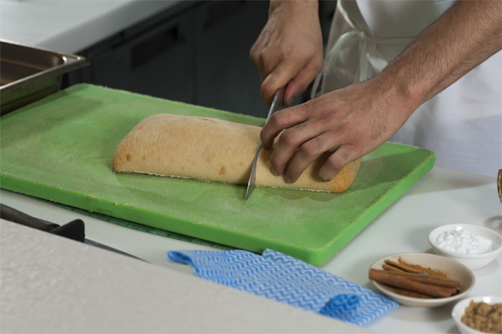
Can u tell how long the loaf of bread is
1) 7.1 in
2) 11.0 in
2
Find the bigger object: the cinnamon stick at (409, 284) or the ceramic bowl at (435, 265).
1) the ceramic bowl
2) the cinnamon stick
1
nearer the camera? the cinnamon stick at (409, 284) or the loaf of bread
1) the loaf of bread
2) the cinnamon stick
2
What's the camera's distance to the blue textured cloth?
1) 35.8 in
2) 24.4 in
1
